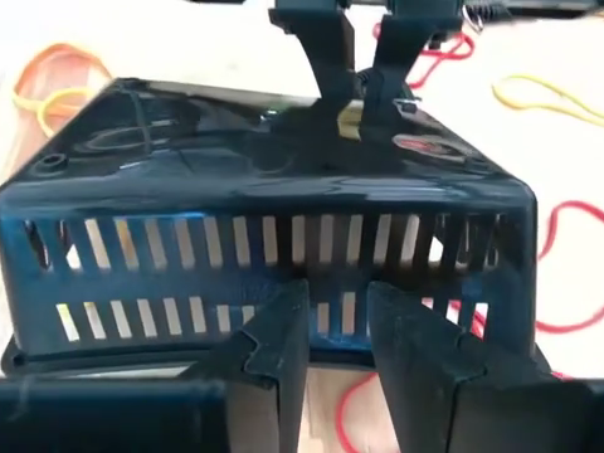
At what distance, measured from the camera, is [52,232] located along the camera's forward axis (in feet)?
0.333

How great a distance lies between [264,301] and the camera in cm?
11.0

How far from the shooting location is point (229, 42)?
0.271 m

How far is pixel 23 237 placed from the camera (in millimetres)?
102

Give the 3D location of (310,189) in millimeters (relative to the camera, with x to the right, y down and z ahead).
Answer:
(2, -9, 104)

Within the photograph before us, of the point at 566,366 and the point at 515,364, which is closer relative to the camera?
the point at 515,364

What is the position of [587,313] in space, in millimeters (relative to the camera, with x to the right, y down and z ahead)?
(130, 40, 183)

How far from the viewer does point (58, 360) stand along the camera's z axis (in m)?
0.111

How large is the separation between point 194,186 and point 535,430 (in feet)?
0.283

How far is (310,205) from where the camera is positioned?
10.3 cm

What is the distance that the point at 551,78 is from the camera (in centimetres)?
28.2

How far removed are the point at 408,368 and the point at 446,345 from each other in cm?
1.1

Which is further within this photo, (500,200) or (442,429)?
(500,200)

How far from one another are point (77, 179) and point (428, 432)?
0.327 ft

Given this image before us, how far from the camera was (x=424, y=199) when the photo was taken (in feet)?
0.339

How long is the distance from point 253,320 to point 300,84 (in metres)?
0.203

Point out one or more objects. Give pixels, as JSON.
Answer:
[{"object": "black slotted basket", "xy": [263, 164]}]

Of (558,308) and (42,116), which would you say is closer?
(558,308)
